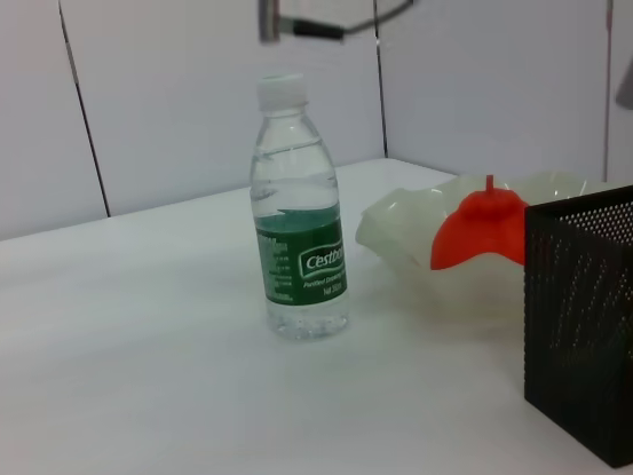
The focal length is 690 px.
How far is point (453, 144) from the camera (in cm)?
83.6
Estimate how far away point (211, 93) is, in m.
0.889
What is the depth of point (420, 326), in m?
0.484
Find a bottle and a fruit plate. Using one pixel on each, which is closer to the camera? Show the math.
Bottle: at (295, 206), depth ~ 45.2 cm
Fruit plate: at (400, 226), depth ~ 57.5 cm
Comparison: 45.2 < 57.5
Closer to the camera: bottle
